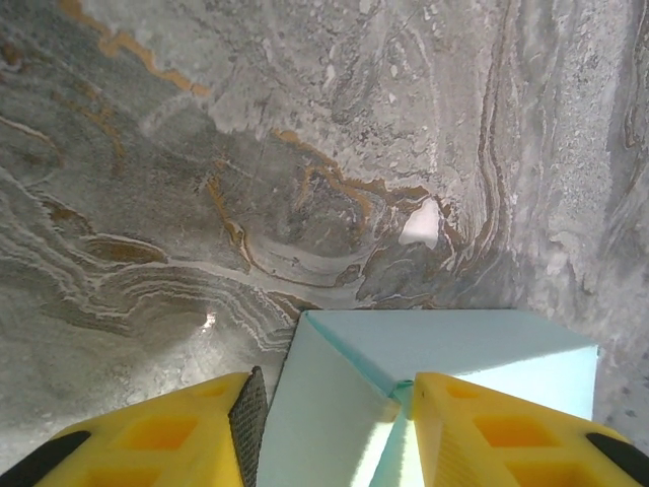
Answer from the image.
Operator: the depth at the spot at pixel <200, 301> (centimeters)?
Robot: Roughly 9.7 centimeters from the viewpoint.
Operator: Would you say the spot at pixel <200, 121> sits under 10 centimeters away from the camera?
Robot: Yes.
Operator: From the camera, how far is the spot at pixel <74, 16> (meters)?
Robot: I'd estimate 0.064 meters.
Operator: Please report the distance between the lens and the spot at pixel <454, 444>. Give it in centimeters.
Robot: Looks like 6.2 centimeters.
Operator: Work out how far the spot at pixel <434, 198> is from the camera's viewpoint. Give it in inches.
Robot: It's 5.4 inches away.
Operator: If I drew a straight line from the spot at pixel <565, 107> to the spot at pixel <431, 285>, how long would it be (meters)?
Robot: Roughly 0.096 meters in a straight line.
